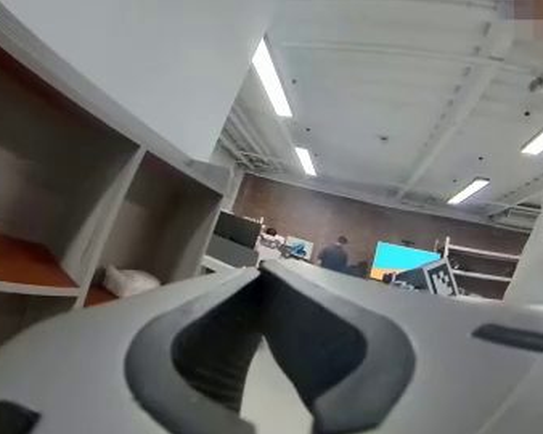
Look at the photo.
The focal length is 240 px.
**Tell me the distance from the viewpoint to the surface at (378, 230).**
4.80 meters

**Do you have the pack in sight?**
Yep

